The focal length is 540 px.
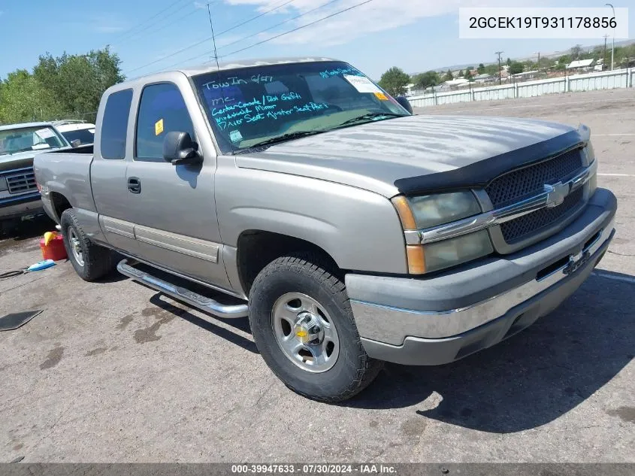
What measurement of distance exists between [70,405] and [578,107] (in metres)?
20.3

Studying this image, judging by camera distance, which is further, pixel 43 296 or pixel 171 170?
pixel 43 296

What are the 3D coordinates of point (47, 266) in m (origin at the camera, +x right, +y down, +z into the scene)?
(-3.54, 0.38, 7.12)

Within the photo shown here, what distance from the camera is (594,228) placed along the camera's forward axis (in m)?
3.00

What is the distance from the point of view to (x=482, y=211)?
2467mm

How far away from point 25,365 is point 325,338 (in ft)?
8.80

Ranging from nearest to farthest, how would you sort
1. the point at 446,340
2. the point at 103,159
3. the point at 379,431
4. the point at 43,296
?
1. the point at 446,340
2. the point at 379,431
3. the point at 103,159
4. the point at 43,296

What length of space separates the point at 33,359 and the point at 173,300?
1.30m

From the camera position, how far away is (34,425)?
11.0 ft

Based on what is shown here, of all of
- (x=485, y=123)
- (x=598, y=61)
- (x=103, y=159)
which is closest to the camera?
(x=485, y=123)

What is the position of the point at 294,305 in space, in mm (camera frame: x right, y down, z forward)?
(-130, 391, 3133)

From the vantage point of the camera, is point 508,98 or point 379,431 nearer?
point 379,431

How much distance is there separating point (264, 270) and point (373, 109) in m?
1.73

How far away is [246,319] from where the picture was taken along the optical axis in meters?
4.56

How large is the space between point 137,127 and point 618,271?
158 inches

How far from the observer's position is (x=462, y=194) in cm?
246

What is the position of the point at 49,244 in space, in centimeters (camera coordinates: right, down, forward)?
(-359, 9, 725)

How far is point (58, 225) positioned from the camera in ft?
20.8

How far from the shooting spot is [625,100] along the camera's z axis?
66.5ft

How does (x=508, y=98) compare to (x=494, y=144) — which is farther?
(x=508, y=98)

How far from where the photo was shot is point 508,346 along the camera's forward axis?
348 centimetres

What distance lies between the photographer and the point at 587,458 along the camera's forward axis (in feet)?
7.98

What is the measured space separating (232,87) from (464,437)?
2.61 m
